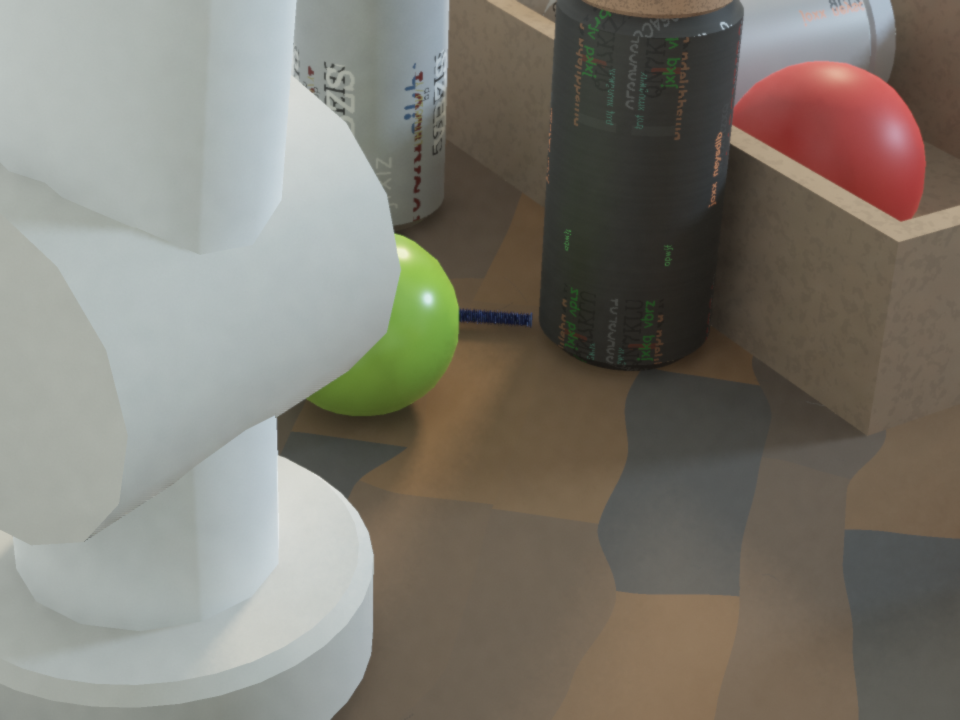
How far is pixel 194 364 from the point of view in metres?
0.45

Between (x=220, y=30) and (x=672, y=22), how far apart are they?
24.0cm

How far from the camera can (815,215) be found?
0.66m

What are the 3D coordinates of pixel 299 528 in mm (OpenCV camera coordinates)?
(-51, 48, 544)

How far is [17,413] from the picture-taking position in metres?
0.45

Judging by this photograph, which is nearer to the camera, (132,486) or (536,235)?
(132,486)

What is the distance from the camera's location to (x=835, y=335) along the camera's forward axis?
26.13 inches

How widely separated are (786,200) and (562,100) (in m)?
0.09

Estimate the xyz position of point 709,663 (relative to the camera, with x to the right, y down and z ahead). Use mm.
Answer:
(66, 88, 553)

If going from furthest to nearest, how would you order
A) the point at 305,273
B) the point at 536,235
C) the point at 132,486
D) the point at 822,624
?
the point at 536,235 > the point at 822,624 > the point at 305,273 > the point at 132,486

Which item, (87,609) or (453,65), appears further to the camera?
(453,65)

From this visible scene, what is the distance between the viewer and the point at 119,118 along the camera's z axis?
42.5 centimetres

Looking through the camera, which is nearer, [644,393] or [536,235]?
[644,393]

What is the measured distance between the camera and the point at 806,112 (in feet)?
2.34

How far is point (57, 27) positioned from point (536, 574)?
0.807 ft

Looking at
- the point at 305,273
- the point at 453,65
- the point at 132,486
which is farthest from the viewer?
the point at 453,65

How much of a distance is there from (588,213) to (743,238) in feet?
0.22

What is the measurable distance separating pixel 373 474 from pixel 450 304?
0.06 meters

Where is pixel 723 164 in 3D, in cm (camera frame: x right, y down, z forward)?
(8.5, -6.8, 66.6)

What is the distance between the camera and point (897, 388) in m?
0.66

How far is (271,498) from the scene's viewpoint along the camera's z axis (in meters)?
0.52

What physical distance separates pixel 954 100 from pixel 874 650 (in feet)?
1.20

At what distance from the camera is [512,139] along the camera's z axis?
0.82m
